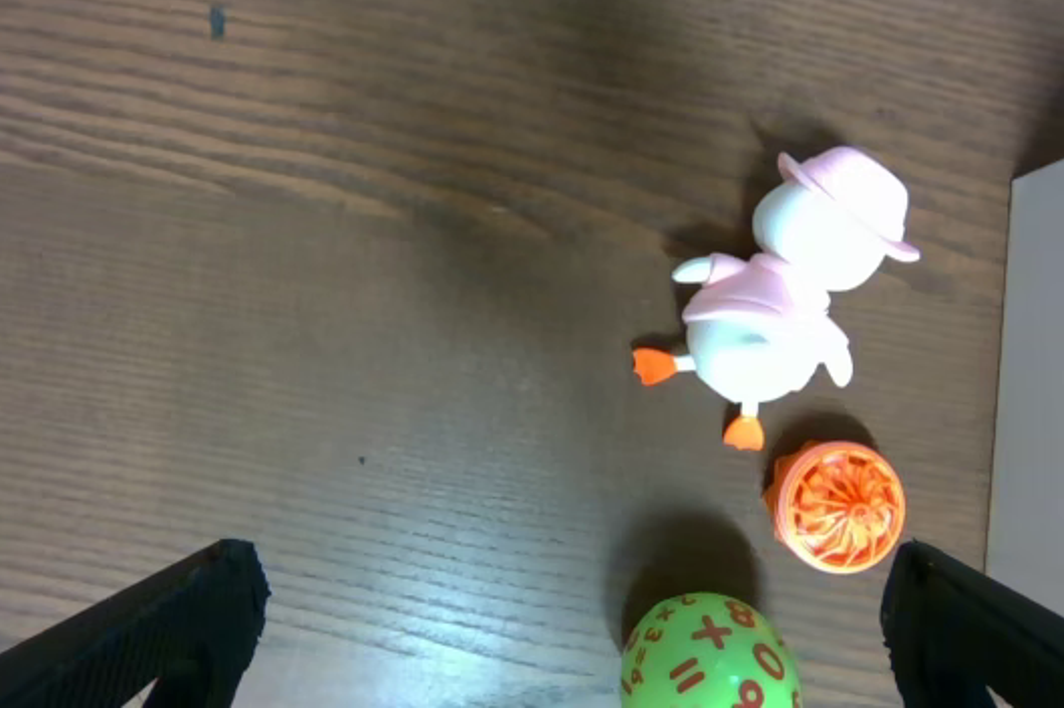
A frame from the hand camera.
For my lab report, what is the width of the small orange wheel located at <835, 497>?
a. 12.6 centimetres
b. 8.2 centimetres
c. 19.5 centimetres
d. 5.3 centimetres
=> d
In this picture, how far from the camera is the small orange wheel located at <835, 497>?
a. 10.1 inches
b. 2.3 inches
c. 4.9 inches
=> a
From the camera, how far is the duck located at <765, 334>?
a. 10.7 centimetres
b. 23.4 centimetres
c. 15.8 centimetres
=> b
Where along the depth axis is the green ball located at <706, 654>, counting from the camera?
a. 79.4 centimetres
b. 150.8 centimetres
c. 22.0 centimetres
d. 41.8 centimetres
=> c
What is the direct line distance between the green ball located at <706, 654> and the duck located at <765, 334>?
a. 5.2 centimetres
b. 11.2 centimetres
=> b
